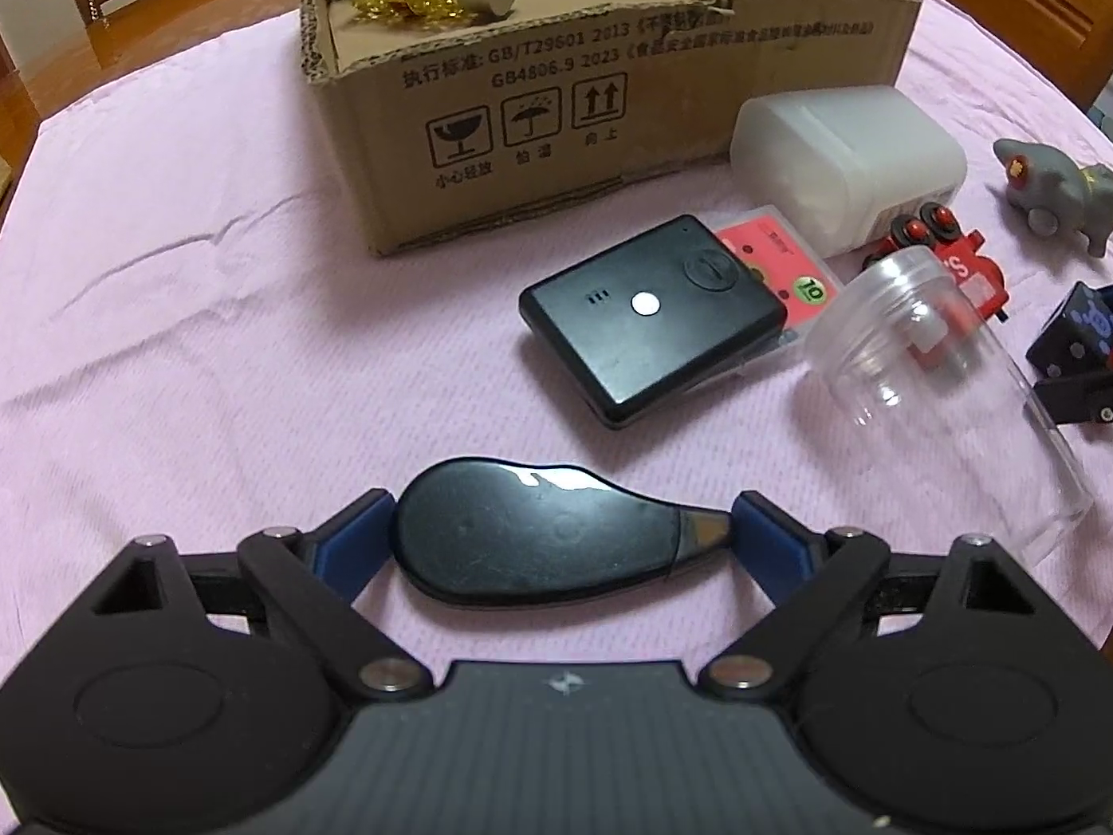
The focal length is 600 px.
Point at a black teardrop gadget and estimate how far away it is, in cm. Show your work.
Pixel: (549, 533)
Endpoints: (555, 604), (566, 465)
Size in the image = √((566 - 555)² + (604 - 465)²) = 139 px
True size ≈ 3.4 cm
Depth = focal length × true size / size in the image = 600 × 3.4 / 139 = 14.7 cm
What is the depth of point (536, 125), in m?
0.182
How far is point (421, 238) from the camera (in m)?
0.202
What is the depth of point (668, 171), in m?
0.226
